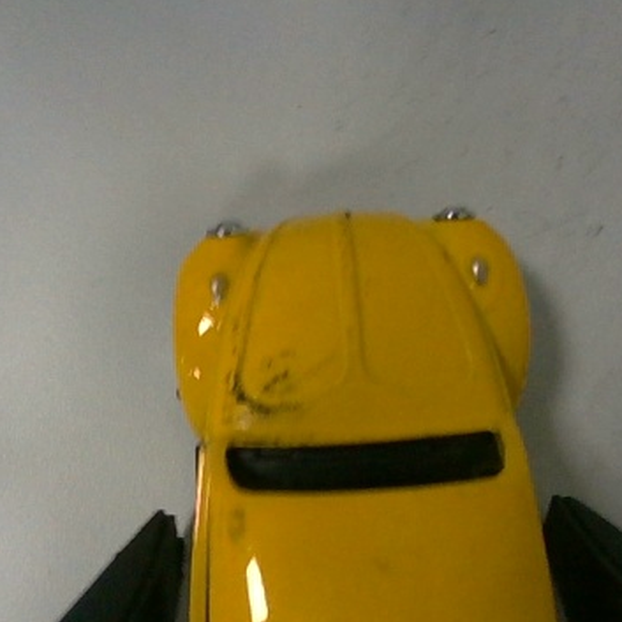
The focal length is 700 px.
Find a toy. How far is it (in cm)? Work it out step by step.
Pixel: (363, 517)
Edges: (196, 508), (534, 492)
Span in pixels = √((534 - 196)² + (508 - 492)²) = 338 px
Real span ≈ 4.1 cm
Distance from the camera = focal length × real span / span in pixels = 700 × 4.1 / 338 = 8.5 cm
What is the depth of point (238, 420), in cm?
8.6
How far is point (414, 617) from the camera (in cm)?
7.7
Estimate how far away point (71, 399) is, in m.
0.114
